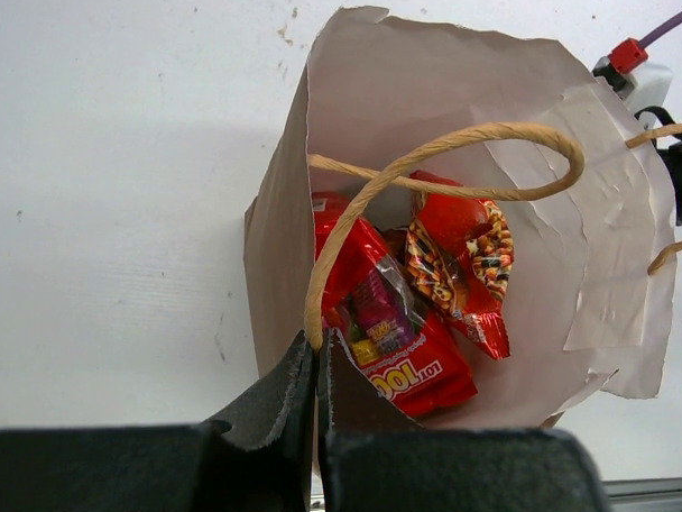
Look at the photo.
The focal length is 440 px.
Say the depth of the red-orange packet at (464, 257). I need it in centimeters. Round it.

25 cm

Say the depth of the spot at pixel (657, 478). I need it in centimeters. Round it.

45 cm

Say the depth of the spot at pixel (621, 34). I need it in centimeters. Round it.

61 cm

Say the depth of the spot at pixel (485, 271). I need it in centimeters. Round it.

25 cm

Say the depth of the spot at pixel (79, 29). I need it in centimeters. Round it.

43 cm

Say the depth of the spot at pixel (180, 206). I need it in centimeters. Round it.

41 cm

